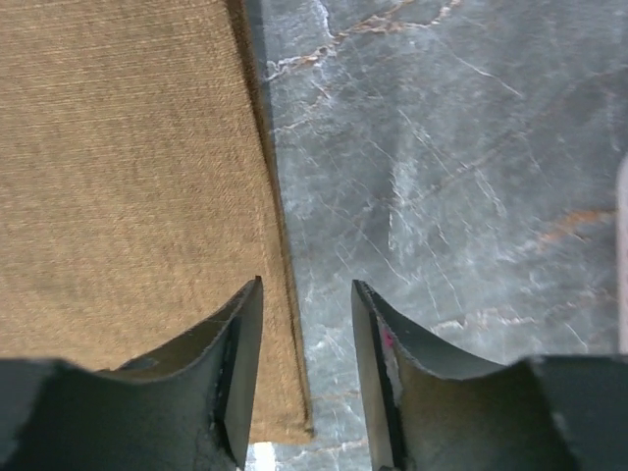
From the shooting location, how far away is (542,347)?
0.179 metres

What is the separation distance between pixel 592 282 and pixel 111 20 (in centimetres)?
21.6

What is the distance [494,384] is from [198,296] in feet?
0.503

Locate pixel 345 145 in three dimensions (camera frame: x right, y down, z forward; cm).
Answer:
(1.3, -3.5, 14.6)

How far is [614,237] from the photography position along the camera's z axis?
0.511ft

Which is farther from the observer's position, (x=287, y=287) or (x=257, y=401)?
(x=257, y=401)

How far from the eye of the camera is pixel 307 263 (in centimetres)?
16.7

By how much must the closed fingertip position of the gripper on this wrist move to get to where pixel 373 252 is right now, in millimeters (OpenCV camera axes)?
(28, -14, 14)

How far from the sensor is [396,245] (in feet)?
0.530

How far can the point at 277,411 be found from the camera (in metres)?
0.202

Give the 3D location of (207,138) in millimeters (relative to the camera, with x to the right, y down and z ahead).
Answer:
(-40, -38, 147)

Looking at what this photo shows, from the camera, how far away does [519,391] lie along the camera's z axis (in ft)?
0.122

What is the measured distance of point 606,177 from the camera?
0.146m

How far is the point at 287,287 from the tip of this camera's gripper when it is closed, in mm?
25

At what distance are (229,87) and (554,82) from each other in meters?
0.116

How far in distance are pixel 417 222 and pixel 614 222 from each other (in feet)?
0.260

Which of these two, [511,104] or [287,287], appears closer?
[511,104]

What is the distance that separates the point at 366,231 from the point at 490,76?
2.85 inches

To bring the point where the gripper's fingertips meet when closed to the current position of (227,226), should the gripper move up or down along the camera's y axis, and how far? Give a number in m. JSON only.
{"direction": "up", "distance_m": 0.025}

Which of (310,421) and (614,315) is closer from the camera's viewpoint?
(614,315)

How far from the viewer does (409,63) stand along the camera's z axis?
13.4 cm

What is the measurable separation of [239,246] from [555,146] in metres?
0.130

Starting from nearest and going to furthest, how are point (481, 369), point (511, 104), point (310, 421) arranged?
point (481, 369)
point (511, 104)
point (310, 421)

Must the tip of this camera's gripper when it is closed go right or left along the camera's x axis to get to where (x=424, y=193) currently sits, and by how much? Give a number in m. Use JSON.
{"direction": "right", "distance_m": 0.046}

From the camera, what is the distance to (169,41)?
134 mm

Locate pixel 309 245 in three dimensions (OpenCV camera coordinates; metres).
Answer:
(-0.001, 0.004, 0.163)

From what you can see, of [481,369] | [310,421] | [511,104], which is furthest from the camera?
[310,421]
